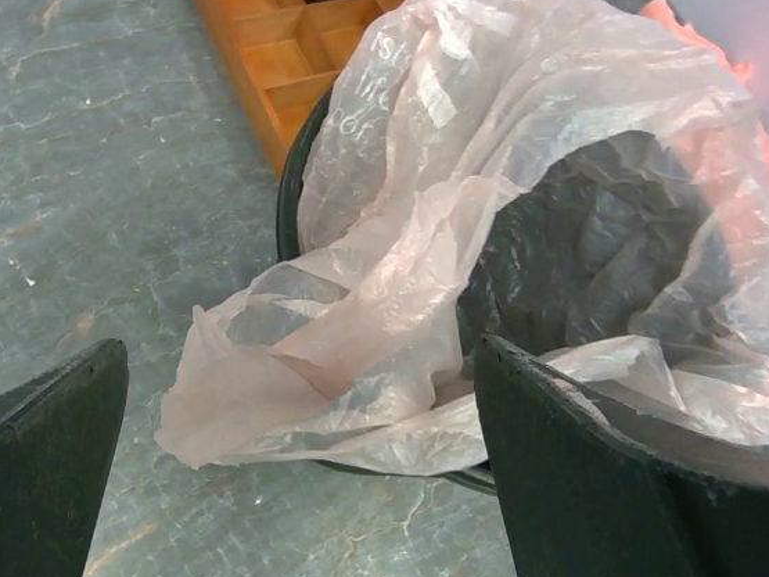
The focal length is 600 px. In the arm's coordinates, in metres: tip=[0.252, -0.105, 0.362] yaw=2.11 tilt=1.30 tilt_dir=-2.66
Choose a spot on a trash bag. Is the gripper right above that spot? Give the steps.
Trash bag: at (547, 207)
Where the gripper would land: (253, 412)
Error right in the picture ≈ 0.192 m
Error up in the picture ≈ 0.148 m
Picture right, in the arm's axes = (cos(yaw), sin(yaw)) = (cos(2.11), sin(2.11)) = (-0.513, 0.858)
Picture up, in the arm's axes = (-sin(yaw), cos(yaw)) = (-0.858, -0.513)
Move = error right · picture right + error up · picture up = 0.192 · (-0.513, 0.858) + 0.148 · (-0.858, -0.513) = (-0.225, 0.089) m
Goal = tip + move = (0.252, -0.105) + (-0.225, 0.089) = (0.027, -0.016) m
Distance to move = √((-0.225)² + 0.089²) = 0.242 m
Lined up (within 0.02 m)? 0.242 ≥ 0.02, so no
